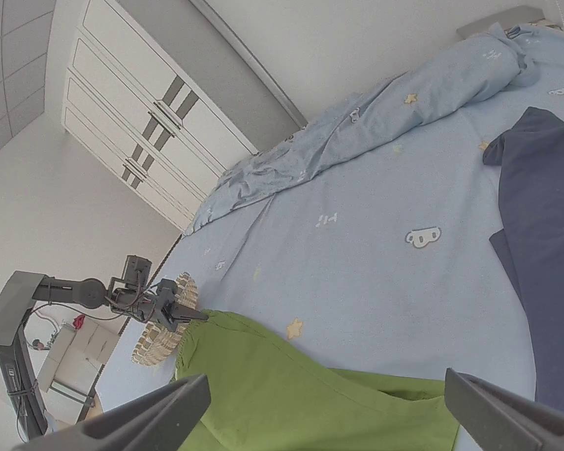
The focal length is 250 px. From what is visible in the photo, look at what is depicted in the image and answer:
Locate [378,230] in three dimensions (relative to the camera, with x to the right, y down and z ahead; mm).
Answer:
(155, 6, 393)

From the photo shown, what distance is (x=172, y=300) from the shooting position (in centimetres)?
49.3

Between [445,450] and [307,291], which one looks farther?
[307,291]

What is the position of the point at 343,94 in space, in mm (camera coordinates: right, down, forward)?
(375, -851, 1530)

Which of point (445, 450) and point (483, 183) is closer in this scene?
point (445, 450)

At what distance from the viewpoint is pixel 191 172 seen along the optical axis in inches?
73.94

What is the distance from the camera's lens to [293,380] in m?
0.28

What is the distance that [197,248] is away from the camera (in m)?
1.10

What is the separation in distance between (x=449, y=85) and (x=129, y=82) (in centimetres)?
176.4

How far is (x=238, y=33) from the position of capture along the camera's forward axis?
1478mm

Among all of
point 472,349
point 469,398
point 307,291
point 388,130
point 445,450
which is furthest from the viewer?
point 388,130

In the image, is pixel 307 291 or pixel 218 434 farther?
pixel 307 291

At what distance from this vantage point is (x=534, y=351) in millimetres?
135

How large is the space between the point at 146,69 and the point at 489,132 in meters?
1.70

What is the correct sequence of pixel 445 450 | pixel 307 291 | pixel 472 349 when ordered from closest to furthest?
pixel 445 450 < pixel 472 349 < pixel 307 291

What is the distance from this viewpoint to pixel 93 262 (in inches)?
101.38

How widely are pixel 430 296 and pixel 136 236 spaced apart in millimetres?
3052

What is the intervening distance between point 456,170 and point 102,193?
3092 millimetres

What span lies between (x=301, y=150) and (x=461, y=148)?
498mm

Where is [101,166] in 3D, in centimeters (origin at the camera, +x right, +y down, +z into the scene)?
(-193.1, -65.1, 245.1)

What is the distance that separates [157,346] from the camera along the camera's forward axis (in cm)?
50.9

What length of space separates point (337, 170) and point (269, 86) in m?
1.33

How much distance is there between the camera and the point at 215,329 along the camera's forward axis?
463 mm
